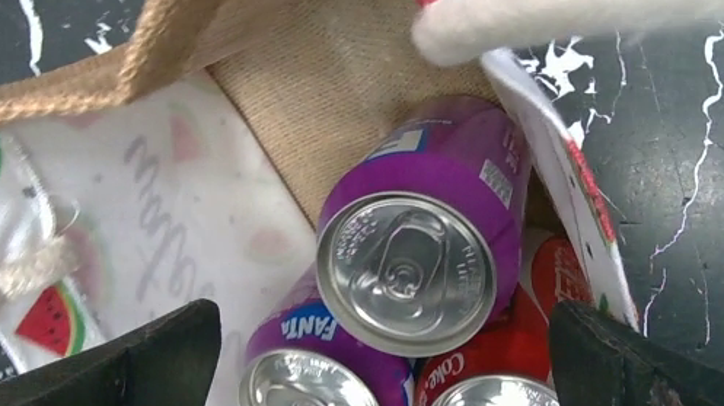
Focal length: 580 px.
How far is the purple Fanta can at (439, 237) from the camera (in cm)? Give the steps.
Real size ≈ 6.2 cm
Edge pixels: (367, 157), (504, 308)
Size in the image = √((504 − 367)² + (308 − 157)²) = 204 px
Distance from the camera = focal length × real size ÷ size in the image = 580 × 6.2 ÷ 204 = 17.6 cm
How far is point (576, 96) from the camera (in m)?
0.246
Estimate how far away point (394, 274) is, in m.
0.169
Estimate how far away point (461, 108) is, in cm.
22.4
